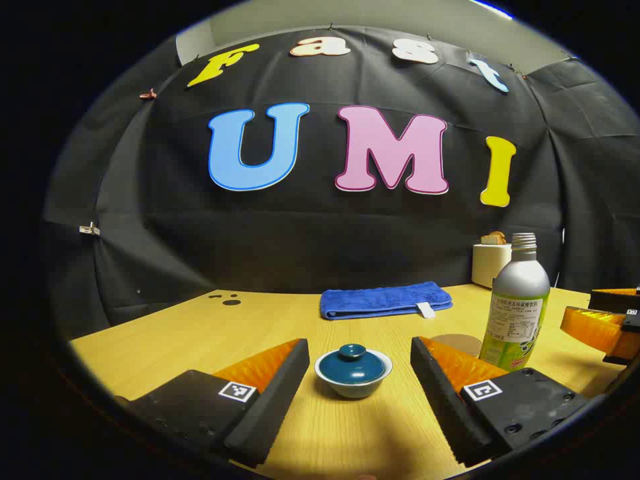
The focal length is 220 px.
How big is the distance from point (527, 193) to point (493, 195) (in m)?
0.187

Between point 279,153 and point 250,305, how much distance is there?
50.6 centimetres

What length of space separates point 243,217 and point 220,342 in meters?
0.426

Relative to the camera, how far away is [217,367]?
0.762 ft

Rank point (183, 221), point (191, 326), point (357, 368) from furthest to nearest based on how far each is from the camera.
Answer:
point (183, 221), point (191, 326), point (357, 368)

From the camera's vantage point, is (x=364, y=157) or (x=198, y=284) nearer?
(x=364, y=157)

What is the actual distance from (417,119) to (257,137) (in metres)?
0.513

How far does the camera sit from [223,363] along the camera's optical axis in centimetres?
24.9

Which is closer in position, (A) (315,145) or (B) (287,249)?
(A) (315,145)

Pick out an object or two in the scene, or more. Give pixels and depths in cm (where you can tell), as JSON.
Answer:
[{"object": "silver water bottle", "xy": [516, 303]}, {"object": "small teacup", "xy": [353, 375], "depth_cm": 15.7}, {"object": "folded blue towel", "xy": [387, 299], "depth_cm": 51.5}, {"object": "round brown coaster", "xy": [455, 343]}, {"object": "table", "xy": [153, 340]}]

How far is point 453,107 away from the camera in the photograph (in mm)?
510

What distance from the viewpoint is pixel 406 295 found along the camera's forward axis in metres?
0.526

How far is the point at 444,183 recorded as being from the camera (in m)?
0.584

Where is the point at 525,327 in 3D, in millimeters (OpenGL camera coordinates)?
(169, -85, -102)

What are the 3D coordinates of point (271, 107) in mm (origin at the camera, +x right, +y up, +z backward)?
(-179, 477, -549)

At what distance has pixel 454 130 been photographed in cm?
53.2

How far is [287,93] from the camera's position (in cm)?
54.3

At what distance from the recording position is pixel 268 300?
2.081 ft
